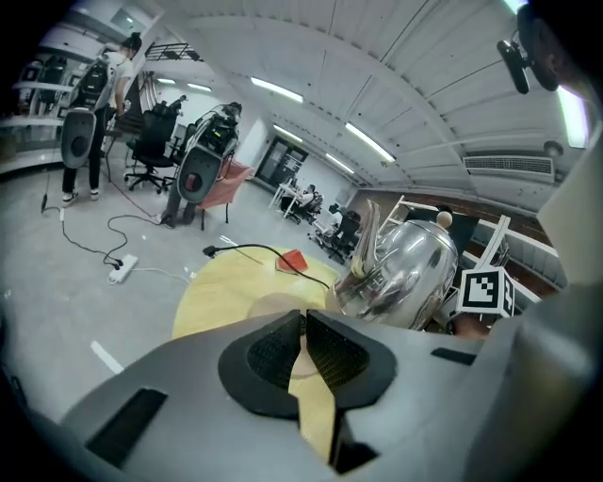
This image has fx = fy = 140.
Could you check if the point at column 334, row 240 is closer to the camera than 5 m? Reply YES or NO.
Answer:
YES
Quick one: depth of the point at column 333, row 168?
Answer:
4.85 m
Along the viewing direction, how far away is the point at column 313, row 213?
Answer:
5.03 m
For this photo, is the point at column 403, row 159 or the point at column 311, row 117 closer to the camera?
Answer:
The point at column 403, row 159
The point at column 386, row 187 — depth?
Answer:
4.29 m
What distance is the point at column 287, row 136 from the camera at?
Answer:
4.50 m
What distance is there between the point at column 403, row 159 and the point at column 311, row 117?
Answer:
2.71 m
